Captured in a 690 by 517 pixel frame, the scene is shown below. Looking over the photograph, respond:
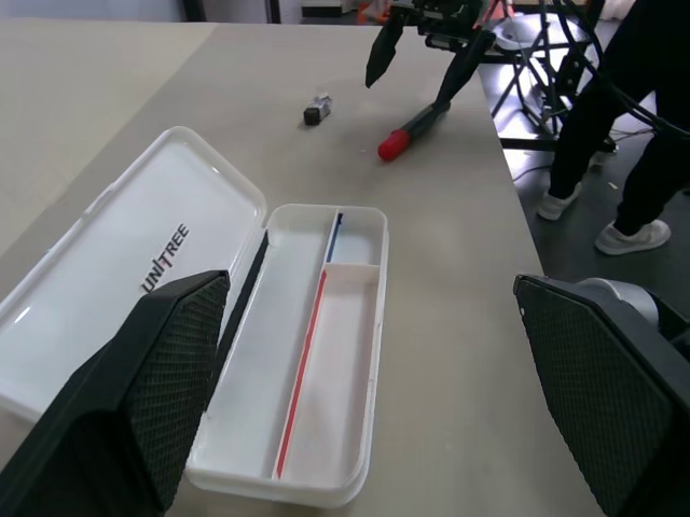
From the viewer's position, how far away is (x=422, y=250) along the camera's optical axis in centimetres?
30.3

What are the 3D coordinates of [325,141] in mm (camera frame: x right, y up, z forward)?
(-19, 116, 413)

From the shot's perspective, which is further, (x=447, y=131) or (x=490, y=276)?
(x=447, y=131)

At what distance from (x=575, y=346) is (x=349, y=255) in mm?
220

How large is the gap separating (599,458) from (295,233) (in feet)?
0.84

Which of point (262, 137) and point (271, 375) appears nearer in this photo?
point (271, 375)

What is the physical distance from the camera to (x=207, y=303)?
0.09m

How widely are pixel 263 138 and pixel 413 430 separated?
31.5 cm

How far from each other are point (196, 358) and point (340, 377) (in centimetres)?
15.3

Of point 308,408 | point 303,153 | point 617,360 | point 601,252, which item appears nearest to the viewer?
point 617,360

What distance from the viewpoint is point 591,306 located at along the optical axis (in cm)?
7.4

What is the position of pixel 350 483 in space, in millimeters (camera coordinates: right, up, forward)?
(3, -93, 175)

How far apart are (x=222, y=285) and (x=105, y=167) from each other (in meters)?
0.36

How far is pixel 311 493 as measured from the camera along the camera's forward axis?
0.17 meters

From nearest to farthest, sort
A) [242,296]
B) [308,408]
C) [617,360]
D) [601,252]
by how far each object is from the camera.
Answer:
[617,360] → [308,408] → [242,296] → [601,252]

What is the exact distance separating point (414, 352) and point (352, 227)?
110 mm

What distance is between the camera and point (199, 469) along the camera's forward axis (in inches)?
7.15

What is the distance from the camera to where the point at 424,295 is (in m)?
0.27

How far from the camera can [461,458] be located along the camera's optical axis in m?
0.20

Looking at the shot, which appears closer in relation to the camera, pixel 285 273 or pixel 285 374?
pixel 285 374

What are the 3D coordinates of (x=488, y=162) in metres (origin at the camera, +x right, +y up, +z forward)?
(0.131, 0.089, 0.383)

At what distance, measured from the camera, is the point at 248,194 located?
0.30m

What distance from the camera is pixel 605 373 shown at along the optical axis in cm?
6.8
